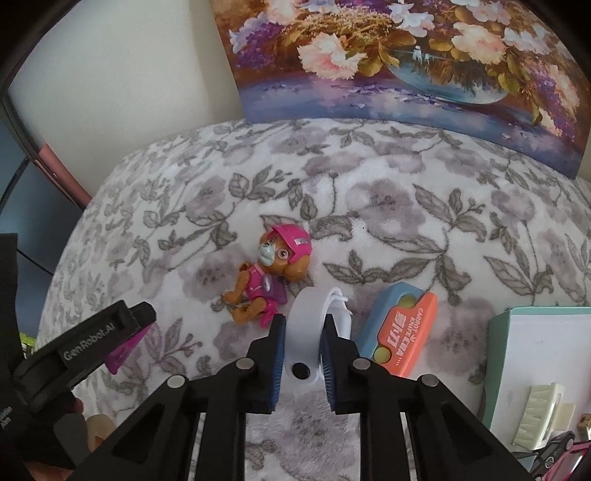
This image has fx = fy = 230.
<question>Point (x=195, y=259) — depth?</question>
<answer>21 centimetres</answer>
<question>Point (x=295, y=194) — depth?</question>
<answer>22 centimetres</answer>
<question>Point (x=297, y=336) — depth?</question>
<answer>11 centimetres</answer>
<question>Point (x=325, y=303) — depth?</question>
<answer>11 centimetres</answer>
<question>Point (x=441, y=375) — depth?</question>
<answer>12 centimetres</answer>
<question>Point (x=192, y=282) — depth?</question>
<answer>20 centimetres</answer>
